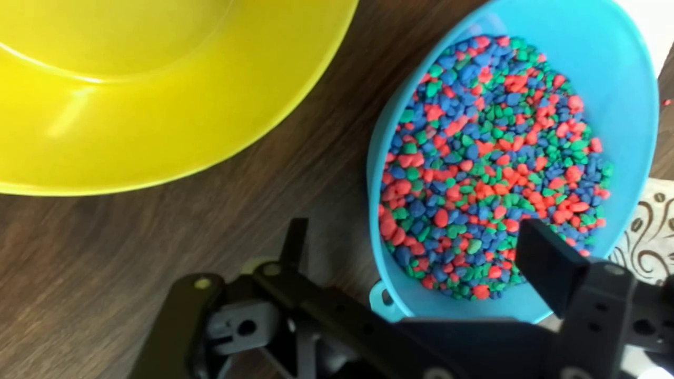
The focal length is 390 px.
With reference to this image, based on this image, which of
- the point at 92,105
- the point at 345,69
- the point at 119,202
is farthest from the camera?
the point at 345,69

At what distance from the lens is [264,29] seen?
15.8cm

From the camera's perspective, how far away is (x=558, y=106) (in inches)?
8.59

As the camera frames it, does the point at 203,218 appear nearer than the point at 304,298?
No

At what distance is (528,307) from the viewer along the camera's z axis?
0.223 metres

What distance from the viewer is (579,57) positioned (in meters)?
0.212

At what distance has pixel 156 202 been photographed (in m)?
0.186

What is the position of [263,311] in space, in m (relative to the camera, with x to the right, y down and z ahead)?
(-0.022, 0.035, 0.111)

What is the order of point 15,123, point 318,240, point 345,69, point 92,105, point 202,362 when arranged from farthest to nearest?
point 318,240
point 345,69
point 92,105
point 15,123
point 202,362

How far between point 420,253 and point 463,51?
11.2 cm

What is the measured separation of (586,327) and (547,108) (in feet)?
0.545

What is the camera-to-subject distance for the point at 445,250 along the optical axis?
8.72 inches

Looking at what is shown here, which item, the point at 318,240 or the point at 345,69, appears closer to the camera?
the point at 345,69

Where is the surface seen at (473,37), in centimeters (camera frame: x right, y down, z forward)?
(7.1, -8.2, 20.6)

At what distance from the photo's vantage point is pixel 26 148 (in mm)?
116

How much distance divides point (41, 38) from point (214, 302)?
0.428 ft

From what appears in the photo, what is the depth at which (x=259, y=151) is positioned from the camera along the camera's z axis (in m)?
0.197

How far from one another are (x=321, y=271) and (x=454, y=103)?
12.4 centimetres

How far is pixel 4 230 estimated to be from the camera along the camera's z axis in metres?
0.166

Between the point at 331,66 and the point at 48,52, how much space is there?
4.70 inches

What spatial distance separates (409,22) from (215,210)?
14.2 cm

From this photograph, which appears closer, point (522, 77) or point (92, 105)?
point (92, 105)

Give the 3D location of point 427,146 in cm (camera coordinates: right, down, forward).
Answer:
(4.7, -2.4, 20.7)
